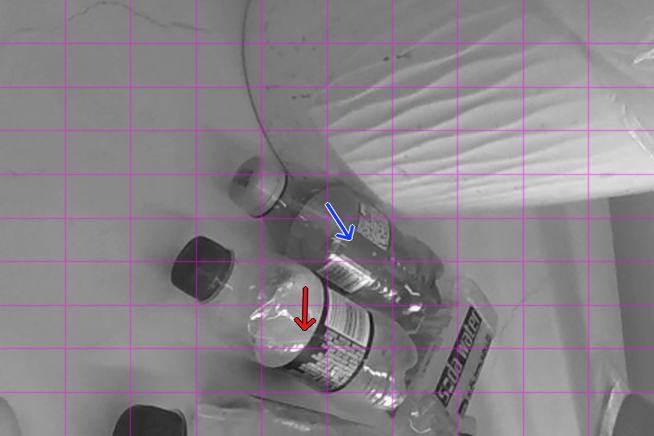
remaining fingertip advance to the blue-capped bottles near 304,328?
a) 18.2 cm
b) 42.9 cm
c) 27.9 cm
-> a
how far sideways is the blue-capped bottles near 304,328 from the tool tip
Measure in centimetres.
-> 0.3 cm to the left
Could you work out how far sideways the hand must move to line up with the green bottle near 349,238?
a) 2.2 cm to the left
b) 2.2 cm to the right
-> b
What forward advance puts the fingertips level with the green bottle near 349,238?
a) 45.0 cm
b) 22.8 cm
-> b
